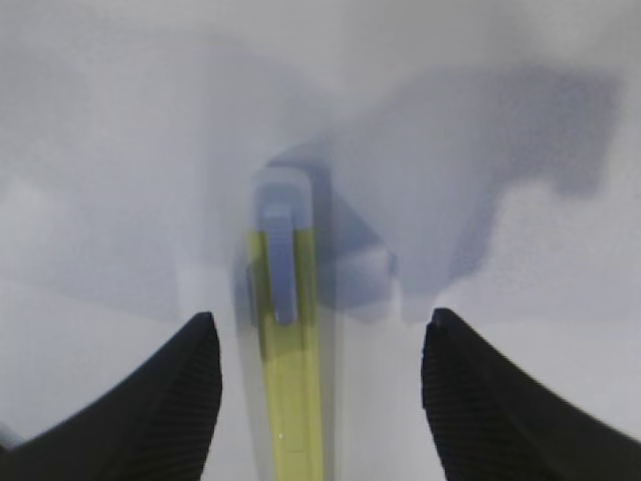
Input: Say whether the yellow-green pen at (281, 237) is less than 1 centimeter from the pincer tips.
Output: no
